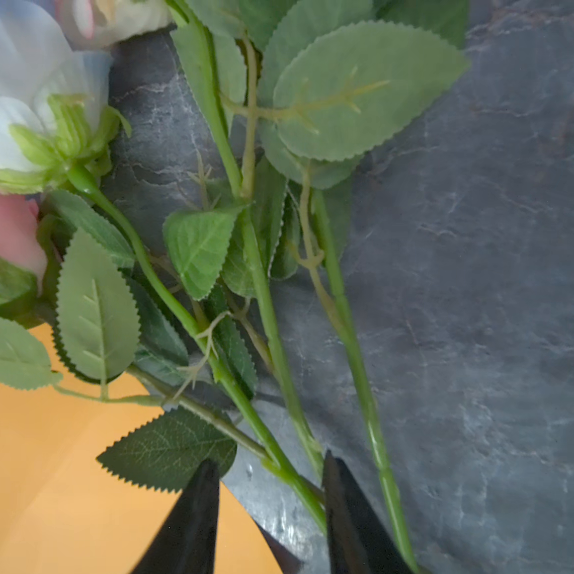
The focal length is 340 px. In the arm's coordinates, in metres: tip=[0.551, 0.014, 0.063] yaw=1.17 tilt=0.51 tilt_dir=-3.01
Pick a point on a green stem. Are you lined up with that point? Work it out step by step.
Green stem: at (369, 411)
Where the gripper would land: (294, 416)
Error right in the image ≈ 0.029 m
Error up in the image ≈ 0.005 m
Image right, in the arm's axes = (cos(yaw), sin(yaw)) = (cos(1.17), sin(1.17)) = (0.390, 0.921)
Image up, in the arm's axes = (-sin(yaw), cos(yaw)) = (-0.921, 0.390)
Move = error right × image right + error up × image up = 0.029 × (0.390, 0.921) + 0.005 × (-0.921, 0.390) = (0.007, 0.029) m
Target = tip + move = (0.551, 0.014) + (0.007, 0.029) = (0.558, 0.043) m
Distance to move = √(0.007² + 0.029²) = 0.030 m
Lined up (within 0.02 m)? 0.030 ≥ 0.02, so no
